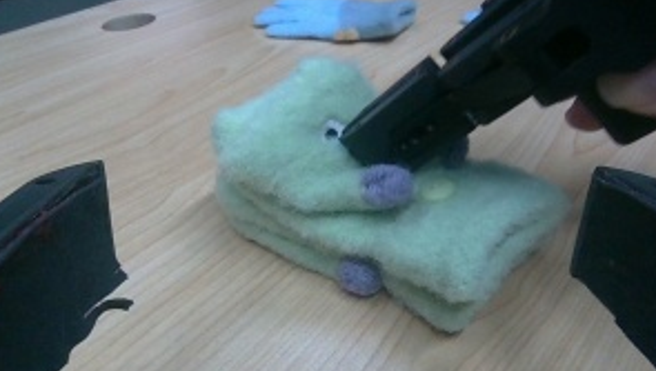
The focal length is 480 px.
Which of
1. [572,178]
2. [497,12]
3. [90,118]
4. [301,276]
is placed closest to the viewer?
[497,12]

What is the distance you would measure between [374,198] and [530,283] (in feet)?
0.213

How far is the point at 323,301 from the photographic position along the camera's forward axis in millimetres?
166

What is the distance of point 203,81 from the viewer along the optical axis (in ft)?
1.039

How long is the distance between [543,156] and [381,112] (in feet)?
0.370

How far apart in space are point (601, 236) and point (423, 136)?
0.071 m

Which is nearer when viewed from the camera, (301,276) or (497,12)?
(497,12)

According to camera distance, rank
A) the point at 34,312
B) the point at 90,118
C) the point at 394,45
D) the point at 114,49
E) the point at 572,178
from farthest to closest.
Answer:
the point at 114,49
the point at 394,45
the point at 90,118
the point at 572,178
the point at 34,312

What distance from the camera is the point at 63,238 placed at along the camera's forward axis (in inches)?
2.88

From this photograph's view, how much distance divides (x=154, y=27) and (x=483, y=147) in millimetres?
316

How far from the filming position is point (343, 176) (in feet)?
0.521

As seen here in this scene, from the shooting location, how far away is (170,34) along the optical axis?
0.399 meters

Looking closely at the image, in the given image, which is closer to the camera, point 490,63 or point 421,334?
point 490,63

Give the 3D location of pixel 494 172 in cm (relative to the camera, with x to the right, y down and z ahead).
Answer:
(5.8, -0.5, 17.3)

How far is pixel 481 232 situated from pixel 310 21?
11.05 inches

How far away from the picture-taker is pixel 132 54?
36.5cm

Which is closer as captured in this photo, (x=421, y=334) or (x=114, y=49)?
(x=421, y=334)

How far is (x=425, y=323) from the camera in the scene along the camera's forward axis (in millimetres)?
158

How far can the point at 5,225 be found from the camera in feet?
0.212

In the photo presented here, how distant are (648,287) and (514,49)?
0.065 metres

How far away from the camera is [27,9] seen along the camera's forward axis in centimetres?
142.3

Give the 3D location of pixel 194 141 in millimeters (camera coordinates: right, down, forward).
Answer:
(-72, -24, 255)

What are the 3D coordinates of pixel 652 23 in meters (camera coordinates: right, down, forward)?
(0.072, -0.036, 0.109)
